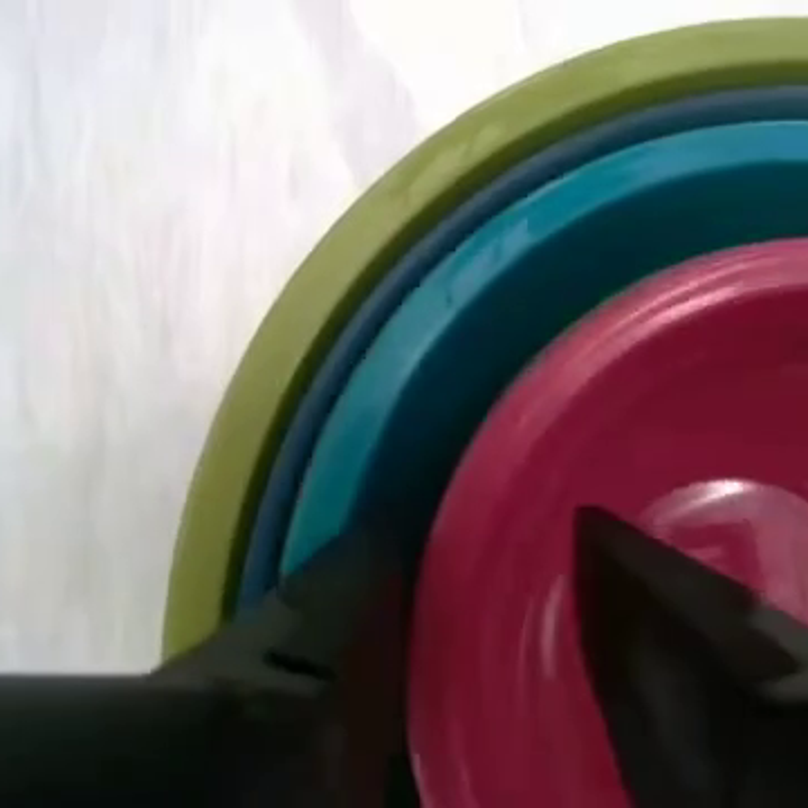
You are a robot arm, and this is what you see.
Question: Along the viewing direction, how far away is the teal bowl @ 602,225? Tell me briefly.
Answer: The depth of the teal bowl @ 602,225 is 4.1 inches.

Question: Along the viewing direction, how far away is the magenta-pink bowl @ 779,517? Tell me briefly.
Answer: The depth of the magenta-pink bowl @ 779,517 is 4.8 inches.

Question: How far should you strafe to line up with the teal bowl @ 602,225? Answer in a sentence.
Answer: I need to move sideways to line up with the teal bowl @ 602,225, and the move is 0.6 inches to the right.

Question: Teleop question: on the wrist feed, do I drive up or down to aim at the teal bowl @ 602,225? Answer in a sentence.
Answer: Seen from the hand camera, aiming at the teal bowl @ 602,225 calls for a shift up.

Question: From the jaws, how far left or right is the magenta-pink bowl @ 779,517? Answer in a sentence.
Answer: The left/right gap between the gripper fingers and the magenta-pink bowl @ 779,517 measures 2.0 inches to the right.

